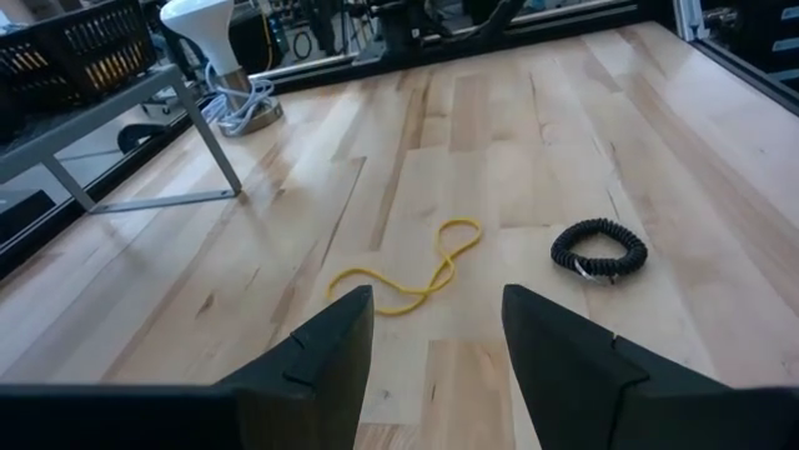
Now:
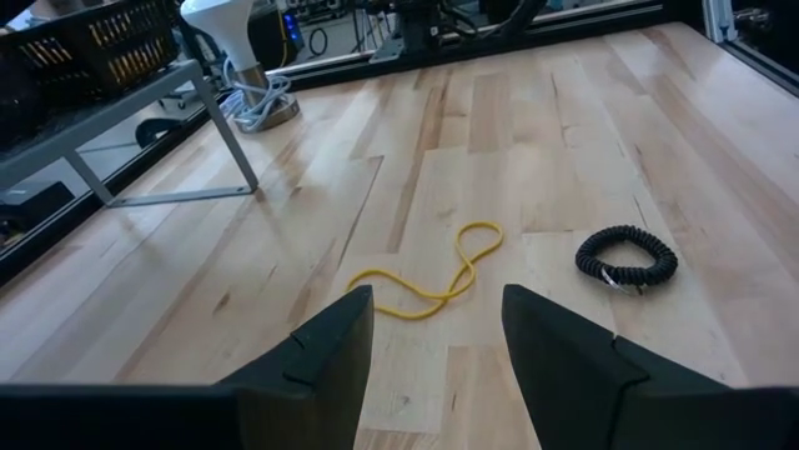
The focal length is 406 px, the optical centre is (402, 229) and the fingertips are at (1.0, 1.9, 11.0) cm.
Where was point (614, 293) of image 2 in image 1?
[587, 284]
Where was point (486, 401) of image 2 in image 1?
[464, 393]
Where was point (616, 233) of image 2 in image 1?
[589, 226]
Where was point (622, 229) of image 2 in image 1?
[595, 222]
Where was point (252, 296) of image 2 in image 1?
[236, 298]
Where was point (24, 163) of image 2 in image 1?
[2, 169]
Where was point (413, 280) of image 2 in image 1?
[394, 277]
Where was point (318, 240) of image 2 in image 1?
[302, 241]
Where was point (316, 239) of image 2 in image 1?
[299, 239]
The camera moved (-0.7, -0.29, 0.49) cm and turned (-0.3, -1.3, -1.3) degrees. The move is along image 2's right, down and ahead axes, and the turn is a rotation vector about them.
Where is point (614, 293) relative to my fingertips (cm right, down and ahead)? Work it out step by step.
Same point in image 1: (587, 284)
Lens distortion: small
Corrected for the turn = (587, 284) rotated by (0.3, 1.3, 1.3) degrees = (597, 287)
Disparity in x = 597 - 614 = -17 px
Pixels from centre = 597 - 402 = 195 px
Depth = (focal length * move right - pixels from centre * move ahead) / disparity = (406 * (-0.7) - 195 * 0.49) / (-17) = (-284.2 - 95.55) / (-17) = -379.75 / (-17) = 22.3 cm
Right of the camera = (x - centre x) * depth / focal length = (614 - 402) * 22.3 / 406 = 11.6 cm
Down from the camera = (y - centre y) * depth / focal length = (293 - 229) * 22.3 / 406 = 3.5 cm
Offset = (right, down, depth) - fingertips = (11.6, 3.5, 22.3) - (1.0, 1.9, 11.0) = (10.6, 1.6, 11.3) cm
Is that point where the fingertips would close? no
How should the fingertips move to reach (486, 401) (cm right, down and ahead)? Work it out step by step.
Same point in image 1: (464, 393)
Lens distortion: small
Corrected for the turn = (464, 393) rotated by (0.3, 1.3, 1.3) degrees = (470, 393)
Disparity in x = 470 - 486 = -16 px
Pixels from centre = 470 - 402 = 68 px
Depth = (focal length * move right - pixels from centre * move ahead) / disparity = (406 * (-0.7) - 68 * 0.49) / (-16) = (-284.2 - 33.32) / (-16) = -317.52 / (-16) = 19.8 cm
Right of the camera = (x - centre x) * depth / focal length = (486 - 402) * 19.8 / 406 = 4.1 cm
Down from the camera = (y - centre y) * depth / focal length = (401 - 229) * 19.8 / 406 = 8.4 cm
Offset = (right, down, depth) - fingertips = (4.1, 8.4, 19.8) - (1.0, 1.9, 11.0) = (3.1, 6.5, 8.8) cm
Is that point where the fingertips would close? no
